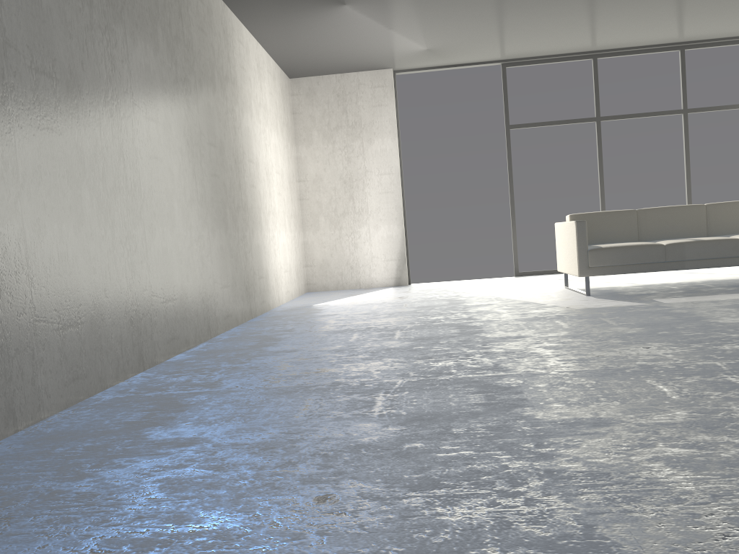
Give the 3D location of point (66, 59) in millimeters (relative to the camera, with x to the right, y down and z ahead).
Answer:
(-1260, -905, 2663)

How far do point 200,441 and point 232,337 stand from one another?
2.25m

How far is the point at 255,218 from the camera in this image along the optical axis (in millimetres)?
5494

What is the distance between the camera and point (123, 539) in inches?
50.8

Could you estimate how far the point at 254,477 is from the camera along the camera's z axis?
1.58 m

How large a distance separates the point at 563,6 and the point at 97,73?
14.2 feet

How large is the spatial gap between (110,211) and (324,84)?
16.1 feet

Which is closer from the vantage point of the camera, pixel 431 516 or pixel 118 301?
pixel 431 516

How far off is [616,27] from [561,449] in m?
5.97

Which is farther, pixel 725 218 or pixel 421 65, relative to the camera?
pixel 421 65

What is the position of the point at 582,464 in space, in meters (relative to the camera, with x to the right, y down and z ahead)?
(0.50, 0.44, 1.50)

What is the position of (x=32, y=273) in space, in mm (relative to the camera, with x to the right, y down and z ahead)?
(-1227, -14, 2332)

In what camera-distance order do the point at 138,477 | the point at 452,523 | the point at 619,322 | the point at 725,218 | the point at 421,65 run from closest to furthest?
1. the point at 452,523
2. the point at 138,477
3. the point at 619,322
4. the point at 725,218
5. the point at 421,65

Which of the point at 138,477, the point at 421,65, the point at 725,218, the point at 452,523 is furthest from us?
the point at 421,65

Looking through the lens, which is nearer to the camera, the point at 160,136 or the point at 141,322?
the point at 141,322

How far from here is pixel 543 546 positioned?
44.6 inches

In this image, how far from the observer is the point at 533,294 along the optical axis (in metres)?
5.39

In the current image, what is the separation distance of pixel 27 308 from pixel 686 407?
7.26 ft

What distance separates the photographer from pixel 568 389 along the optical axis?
7.19 feet

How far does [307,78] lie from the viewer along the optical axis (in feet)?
24.3

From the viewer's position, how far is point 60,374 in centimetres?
246

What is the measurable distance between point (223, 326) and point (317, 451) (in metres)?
2.83

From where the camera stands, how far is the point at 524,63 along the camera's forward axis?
7.36 meters
